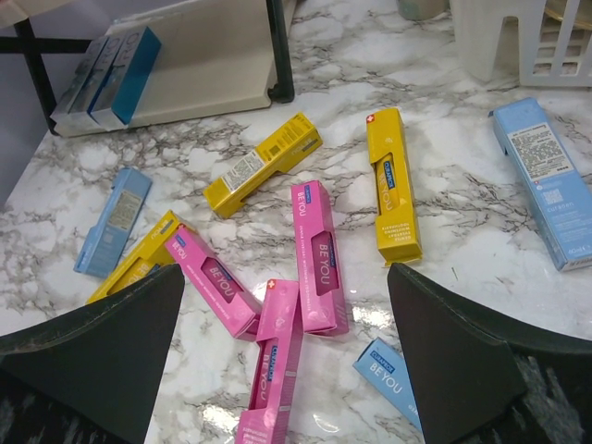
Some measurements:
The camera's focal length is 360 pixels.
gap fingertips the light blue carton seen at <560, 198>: 269 millimetres
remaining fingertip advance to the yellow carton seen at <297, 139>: 273 millimetres
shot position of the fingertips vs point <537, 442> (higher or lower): higher
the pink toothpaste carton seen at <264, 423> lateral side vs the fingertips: left
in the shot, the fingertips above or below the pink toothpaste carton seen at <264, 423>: above
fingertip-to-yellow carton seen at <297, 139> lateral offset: 7 millimetres right
